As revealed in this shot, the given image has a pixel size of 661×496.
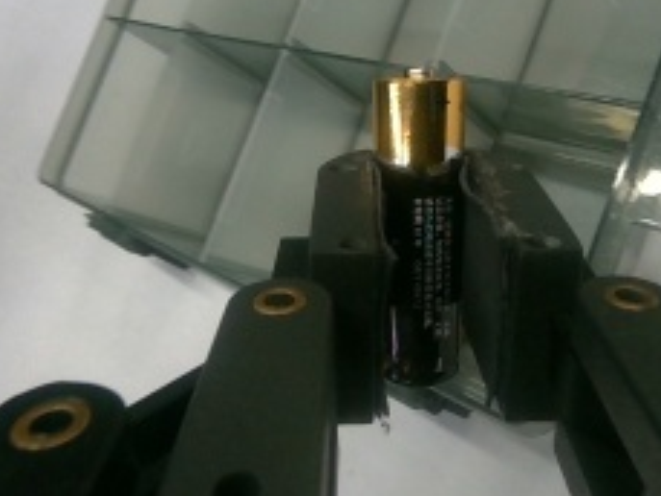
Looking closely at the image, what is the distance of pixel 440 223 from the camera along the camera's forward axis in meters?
0.088

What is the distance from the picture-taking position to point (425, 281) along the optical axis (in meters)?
0.091

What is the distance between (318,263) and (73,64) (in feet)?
0.951

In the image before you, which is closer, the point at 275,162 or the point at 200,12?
the point at 275,162

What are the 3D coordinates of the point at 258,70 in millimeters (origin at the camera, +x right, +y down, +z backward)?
(-24, -60, -211)

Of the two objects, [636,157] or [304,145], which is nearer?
[636,157]

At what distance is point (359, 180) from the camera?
0.086 meters

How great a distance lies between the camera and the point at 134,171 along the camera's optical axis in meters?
0.201

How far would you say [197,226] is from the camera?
0.227 meters

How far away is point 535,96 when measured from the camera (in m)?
0.129

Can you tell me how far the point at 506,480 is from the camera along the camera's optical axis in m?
0.154

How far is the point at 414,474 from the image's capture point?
0.552 feet

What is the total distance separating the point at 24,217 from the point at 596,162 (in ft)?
0.873

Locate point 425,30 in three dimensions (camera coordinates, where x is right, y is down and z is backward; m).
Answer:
(0.030, -0.069, -0.193)

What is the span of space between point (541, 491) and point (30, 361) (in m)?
0.226

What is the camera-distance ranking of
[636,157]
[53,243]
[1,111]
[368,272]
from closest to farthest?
[368,272], [636,157], [53,243], [1,111]

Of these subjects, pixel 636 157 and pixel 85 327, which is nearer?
pixel 636 157

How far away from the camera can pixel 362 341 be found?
0.238 ft

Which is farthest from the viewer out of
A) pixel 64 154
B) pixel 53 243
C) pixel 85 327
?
pixel 53 243

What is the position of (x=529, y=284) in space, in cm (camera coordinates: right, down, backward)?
(2.3, 0.4, -7.1)

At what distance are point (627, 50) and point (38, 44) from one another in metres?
0.303

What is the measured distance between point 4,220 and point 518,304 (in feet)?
1.018

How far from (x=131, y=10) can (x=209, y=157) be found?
0.062m
